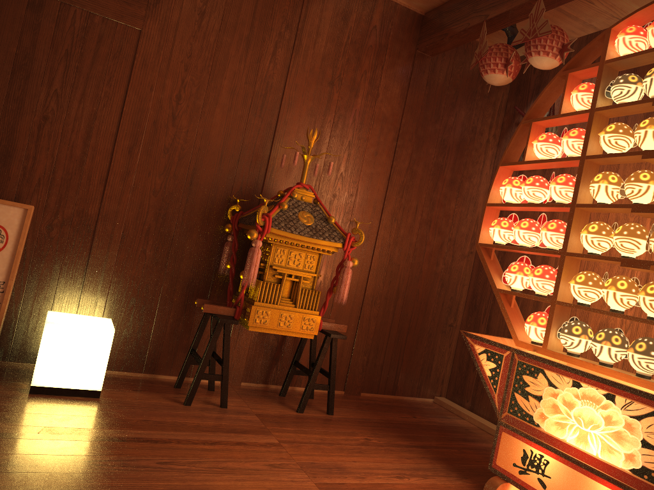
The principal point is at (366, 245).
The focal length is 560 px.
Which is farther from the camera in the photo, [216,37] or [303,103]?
[303,103]

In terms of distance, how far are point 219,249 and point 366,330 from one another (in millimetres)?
1096

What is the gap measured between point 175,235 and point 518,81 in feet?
8.42

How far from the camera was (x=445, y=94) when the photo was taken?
151 inches

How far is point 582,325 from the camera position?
239cm

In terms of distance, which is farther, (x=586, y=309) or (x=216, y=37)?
(x=216, y=37)

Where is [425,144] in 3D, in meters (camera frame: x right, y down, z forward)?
(0.39, -0.67, 3.78)

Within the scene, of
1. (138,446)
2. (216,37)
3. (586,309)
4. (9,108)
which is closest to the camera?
(138,446)

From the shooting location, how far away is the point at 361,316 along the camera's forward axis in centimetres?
364

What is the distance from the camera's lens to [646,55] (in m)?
2.37

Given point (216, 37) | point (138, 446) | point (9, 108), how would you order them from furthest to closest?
point (216, 37), point (9, 108), point (138, 446)

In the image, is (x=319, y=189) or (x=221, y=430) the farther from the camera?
(x=319, y=189)

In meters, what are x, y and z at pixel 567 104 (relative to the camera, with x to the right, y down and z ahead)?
(0.97, -0.68, 2.73)

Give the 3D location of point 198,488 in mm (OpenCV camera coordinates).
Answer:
(-559, 812, 1882)

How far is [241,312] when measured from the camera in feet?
9.33

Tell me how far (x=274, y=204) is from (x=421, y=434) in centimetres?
148

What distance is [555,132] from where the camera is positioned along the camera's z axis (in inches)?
141

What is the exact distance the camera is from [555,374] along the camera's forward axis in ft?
7.43

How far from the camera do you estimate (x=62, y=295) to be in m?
2.85

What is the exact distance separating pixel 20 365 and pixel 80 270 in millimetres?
534

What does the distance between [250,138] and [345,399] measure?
5.50 ft

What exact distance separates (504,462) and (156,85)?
2.53 meters

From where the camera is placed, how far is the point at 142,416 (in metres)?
2.44
